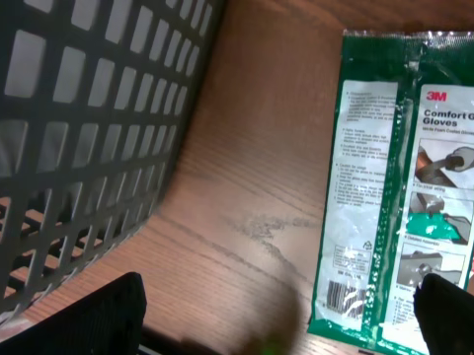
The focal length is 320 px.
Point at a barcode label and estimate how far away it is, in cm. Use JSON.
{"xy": [345, 299], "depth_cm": 31.6}
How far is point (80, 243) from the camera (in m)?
0.22
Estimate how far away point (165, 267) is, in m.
0.37
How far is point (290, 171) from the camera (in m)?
0.33
